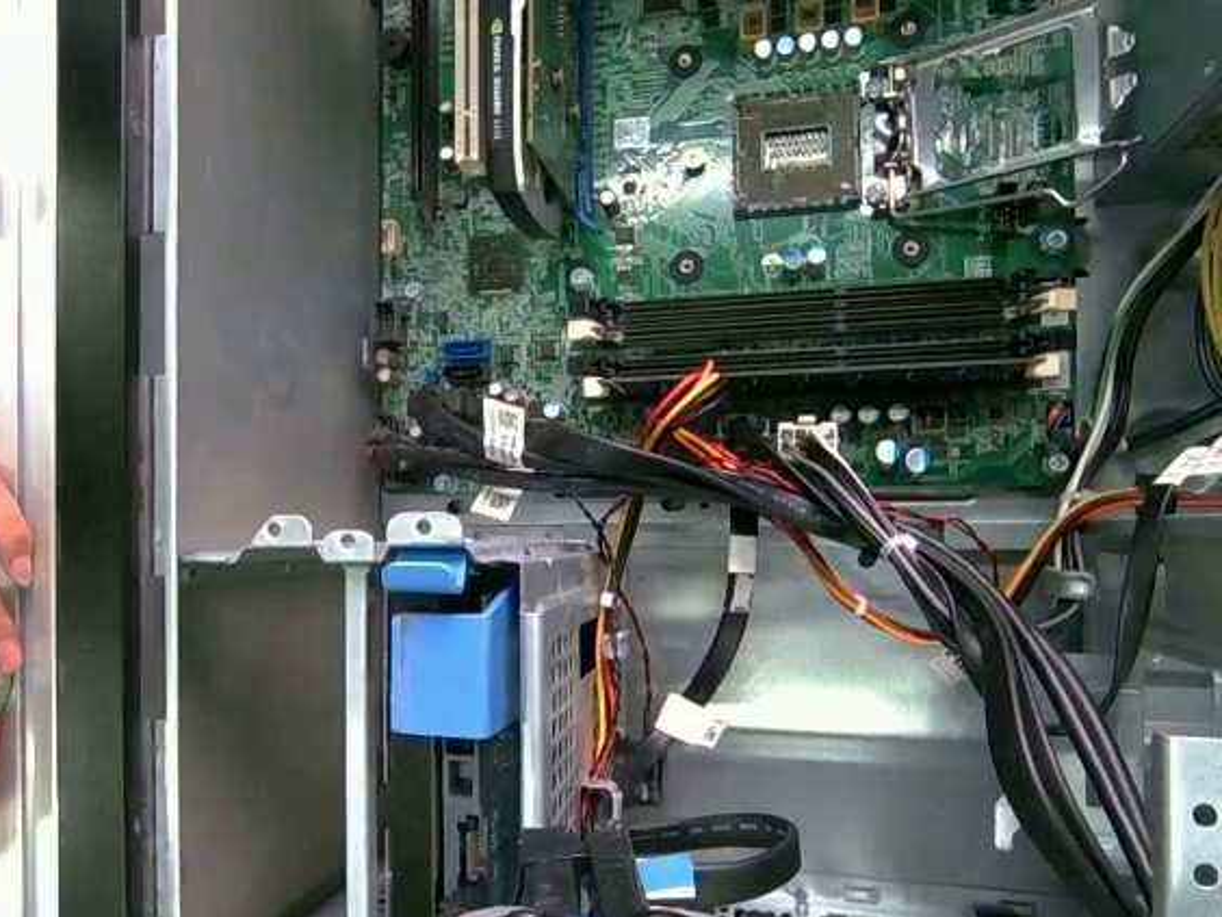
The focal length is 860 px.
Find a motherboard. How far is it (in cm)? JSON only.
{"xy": [811, 196], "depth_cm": 29.3}
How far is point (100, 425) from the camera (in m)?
0.186
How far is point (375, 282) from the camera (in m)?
0.338
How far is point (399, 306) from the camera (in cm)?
32.6
